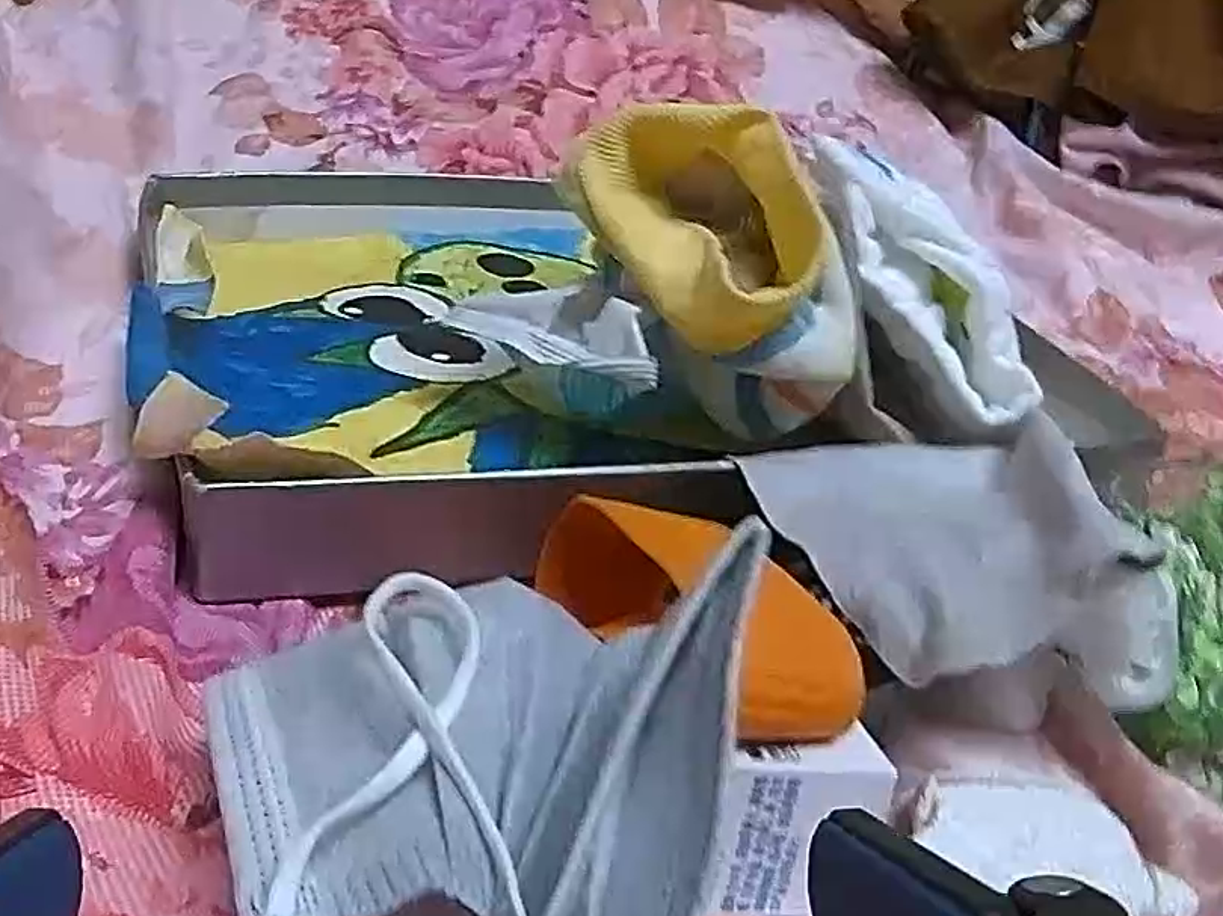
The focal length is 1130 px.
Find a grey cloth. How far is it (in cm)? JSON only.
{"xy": [964, 560], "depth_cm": 25.7}
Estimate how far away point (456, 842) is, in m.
0.16
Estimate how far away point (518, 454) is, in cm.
36.2
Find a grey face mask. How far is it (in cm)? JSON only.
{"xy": [470, 799], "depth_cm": 16.4}
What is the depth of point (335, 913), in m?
0.15
